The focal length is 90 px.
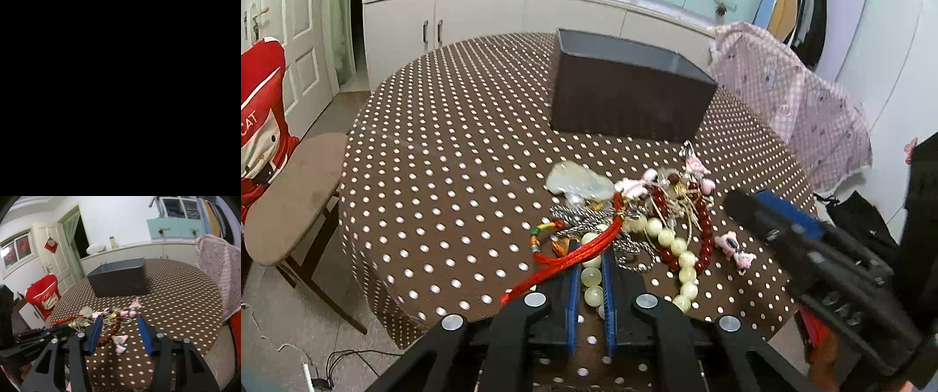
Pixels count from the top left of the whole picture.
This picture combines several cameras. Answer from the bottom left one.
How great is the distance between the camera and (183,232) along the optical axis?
0.672 meters

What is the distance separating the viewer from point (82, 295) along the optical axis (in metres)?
0.294

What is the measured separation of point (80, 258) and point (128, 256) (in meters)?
1.954

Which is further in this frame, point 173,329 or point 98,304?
point 98,304

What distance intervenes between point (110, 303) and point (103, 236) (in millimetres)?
1568

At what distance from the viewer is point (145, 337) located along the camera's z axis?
0.079 metres

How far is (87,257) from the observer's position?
1211 millimetres

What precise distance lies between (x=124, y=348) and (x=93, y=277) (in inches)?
6.86

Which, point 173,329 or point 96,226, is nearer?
point 173,329

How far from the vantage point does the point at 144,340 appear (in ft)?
0.266

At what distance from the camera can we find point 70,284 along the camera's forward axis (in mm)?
1967

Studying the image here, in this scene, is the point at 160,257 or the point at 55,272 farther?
the point at 55,272

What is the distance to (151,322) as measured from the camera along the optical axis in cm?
14.3

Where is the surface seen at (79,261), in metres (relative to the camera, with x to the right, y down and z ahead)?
(-1.140, -0.931, 2.326)

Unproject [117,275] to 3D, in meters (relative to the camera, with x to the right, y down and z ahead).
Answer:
(-0.006, -0.040, 0.200)

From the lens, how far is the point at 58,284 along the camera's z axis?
162.5cm

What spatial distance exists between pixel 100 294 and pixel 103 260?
1.009 meters
